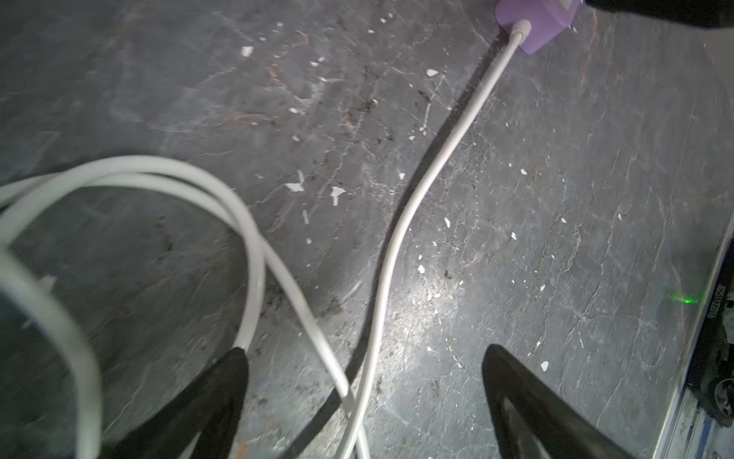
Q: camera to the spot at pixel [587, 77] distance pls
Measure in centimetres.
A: 24.9 cm
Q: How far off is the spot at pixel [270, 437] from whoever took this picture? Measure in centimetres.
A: 13.3 cm
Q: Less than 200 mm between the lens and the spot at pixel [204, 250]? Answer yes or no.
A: yes
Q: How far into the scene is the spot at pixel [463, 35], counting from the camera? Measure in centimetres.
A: 20.0 cm
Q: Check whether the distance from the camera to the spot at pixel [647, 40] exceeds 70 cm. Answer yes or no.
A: no
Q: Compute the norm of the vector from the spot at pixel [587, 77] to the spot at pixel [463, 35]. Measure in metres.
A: 0.147 m
